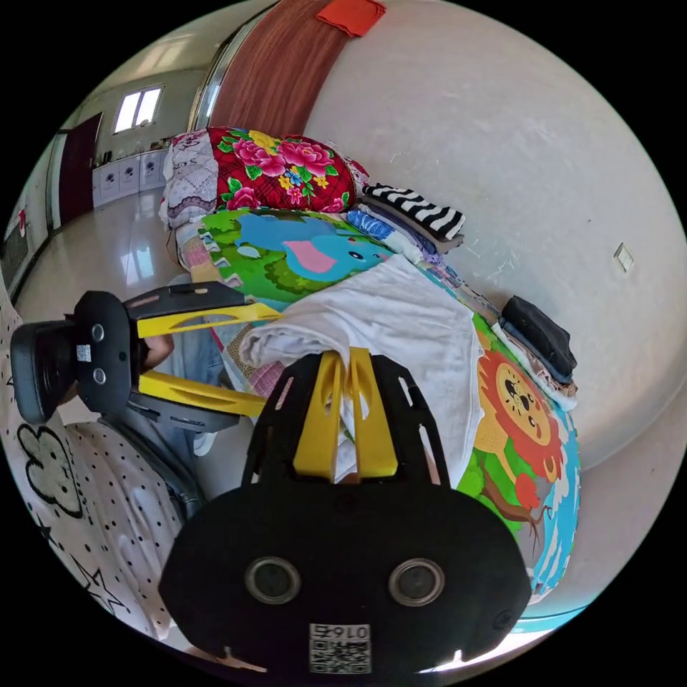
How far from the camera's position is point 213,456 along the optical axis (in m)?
0.729

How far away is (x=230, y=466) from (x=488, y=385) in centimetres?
105.7

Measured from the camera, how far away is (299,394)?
8.4 centimetres

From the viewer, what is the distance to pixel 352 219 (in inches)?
37.04

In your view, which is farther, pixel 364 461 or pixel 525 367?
pixel 525 367

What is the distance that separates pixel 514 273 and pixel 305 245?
1.173 meters

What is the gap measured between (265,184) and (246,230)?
33.0 centimetres

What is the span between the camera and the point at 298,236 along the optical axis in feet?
2.147

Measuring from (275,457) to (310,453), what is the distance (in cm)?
1.2

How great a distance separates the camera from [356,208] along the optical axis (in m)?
0.974

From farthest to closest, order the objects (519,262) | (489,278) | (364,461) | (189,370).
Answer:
(489,278) > (519,262) > (189,370) > (364,461)

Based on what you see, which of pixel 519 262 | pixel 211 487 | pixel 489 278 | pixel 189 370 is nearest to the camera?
pixel 189 370

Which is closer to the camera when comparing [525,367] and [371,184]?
[525,367]

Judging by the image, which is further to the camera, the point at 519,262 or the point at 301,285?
the point at 519,262

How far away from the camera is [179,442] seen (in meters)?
0.346

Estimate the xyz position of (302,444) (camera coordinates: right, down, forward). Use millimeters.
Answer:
(-16, 33, 65)

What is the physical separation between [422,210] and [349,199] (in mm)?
485

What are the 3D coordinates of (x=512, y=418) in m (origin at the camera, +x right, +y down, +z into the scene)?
(0.447, 0.188, 0.416)

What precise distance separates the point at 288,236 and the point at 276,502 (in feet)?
2.480

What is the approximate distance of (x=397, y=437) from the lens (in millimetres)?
68

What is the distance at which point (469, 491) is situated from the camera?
0.847 feet

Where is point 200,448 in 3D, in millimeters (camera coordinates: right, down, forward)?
(-645, 434, 680)

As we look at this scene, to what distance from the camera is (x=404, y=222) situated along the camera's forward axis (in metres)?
0.855
